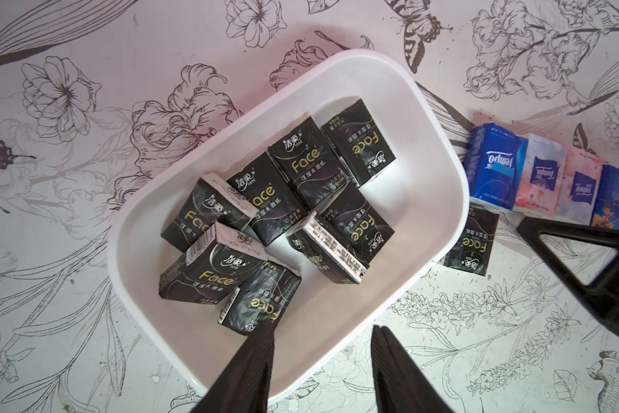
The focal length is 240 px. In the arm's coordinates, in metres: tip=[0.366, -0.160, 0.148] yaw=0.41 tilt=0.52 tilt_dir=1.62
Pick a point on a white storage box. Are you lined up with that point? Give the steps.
White storage box: pixel (450, 170)
Going straight down, the gripper lands at: (297, 266)
Error right in the picture ≈ 0.119 m
Error up in the picture ≈ 0.078 m
Picture right, in the arm's axes = (cos(yaw), sin(yaw)) = (cos(0.41), sin(0.41)) = (0.917, 0.399)
Picture up, in the arm's axes = (-sin(yaw), cos(yaw)) = (-0.399, 0.917)
Move = error right × picture right + error up × picture up = 0.119 × (0.917, 0.399) + 0.078 × (-0.399, 0.917) = (0.078, 0.119) m
Goal = tip + move = (0.366, -0.160) + (0.078, 0.119) = (0.444, -0.041) m
Length of the move = √(0.078² + 0.119²) = 0.142 m
Lined up (within 0.02 m)? 0.142 ≥ 0.02, so no
